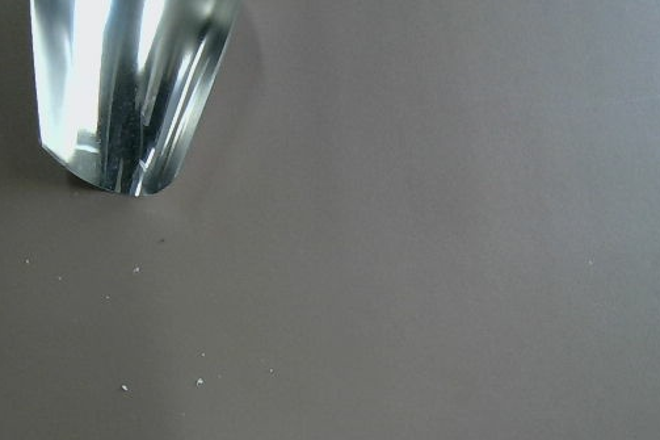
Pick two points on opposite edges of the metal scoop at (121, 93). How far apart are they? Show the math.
Physical size ~ 8.2 cm
Edges: (36, 93), (210, 93)
Size in pixels = 210 - 36 = 174 px
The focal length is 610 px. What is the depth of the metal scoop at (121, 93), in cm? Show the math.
Depth = focal length * physical size / size in pixels = 610 * 8.2 / 174 = 28.7 cm
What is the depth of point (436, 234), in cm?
32.8
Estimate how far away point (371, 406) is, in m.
0.329
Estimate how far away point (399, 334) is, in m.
0.329
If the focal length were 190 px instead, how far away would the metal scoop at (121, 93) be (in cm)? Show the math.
Depth = focal length * physical size / size in pixels = 190 * 8.2 / 174 = 9.0 cm
